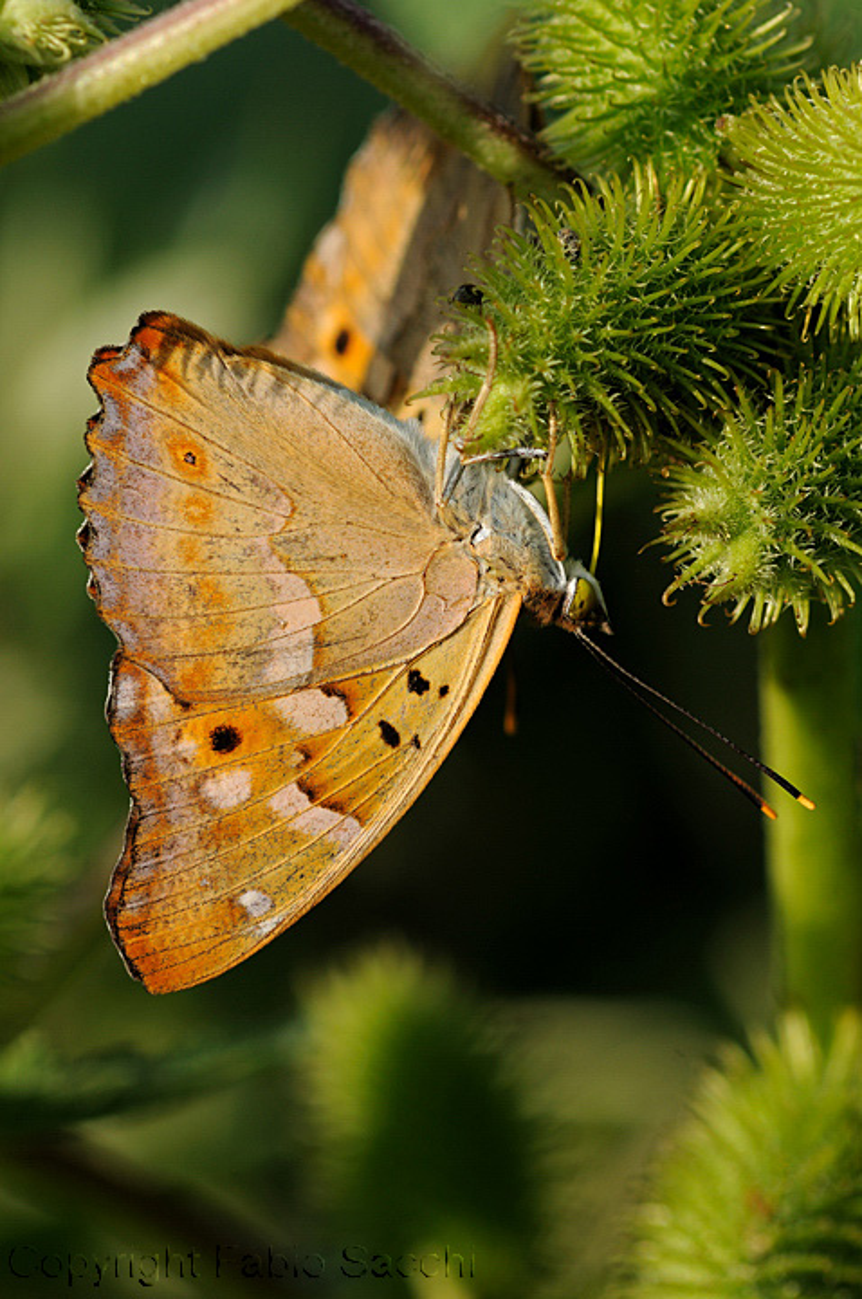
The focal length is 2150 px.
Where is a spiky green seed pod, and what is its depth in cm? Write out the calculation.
Pixel: (421, 1121)
Edge pixels: (356, 962), (496, 1294)
Apparent size = √((496 − 356)² + (1294 − 962)²) = 360 px
Actual size ≈ 2.4 cm
Depth = focal length × actual size / apparent size = 2150 × 2.4 / 360 = 14.3 cm
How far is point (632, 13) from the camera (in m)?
0.111
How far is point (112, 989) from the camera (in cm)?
17.1
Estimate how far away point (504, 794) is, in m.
0.170
